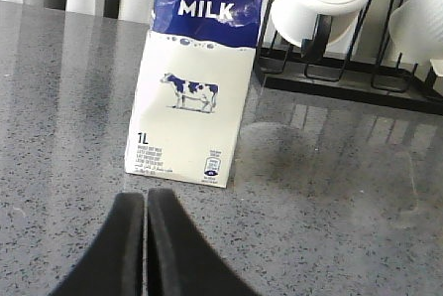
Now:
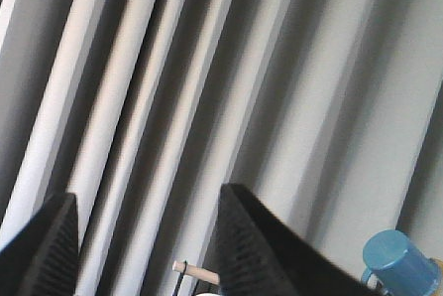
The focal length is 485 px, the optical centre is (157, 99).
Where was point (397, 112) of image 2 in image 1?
out of view
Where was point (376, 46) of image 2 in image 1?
out of view
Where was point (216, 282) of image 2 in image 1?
out of view
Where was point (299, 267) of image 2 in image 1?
on the gripper
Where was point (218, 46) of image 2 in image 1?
out of view
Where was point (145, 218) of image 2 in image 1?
out of view
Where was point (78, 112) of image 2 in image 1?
out of view
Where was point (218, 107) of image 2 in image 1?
out of view
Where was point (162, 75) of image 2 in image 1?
out of view
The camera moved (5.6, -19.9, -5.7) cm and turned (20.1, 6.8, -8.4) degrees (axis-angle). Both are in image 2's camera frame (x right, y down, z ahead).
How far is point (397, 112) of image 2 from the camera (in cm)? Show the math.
Same point in image 1: out of view, so can't triangulate
Depth by eye ≈ 82.7 cm
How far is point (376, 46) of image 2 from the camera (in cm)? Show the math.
Same point in image 1: out of view, so can't triangulate
Depth by eye ≈ 84.7 cm
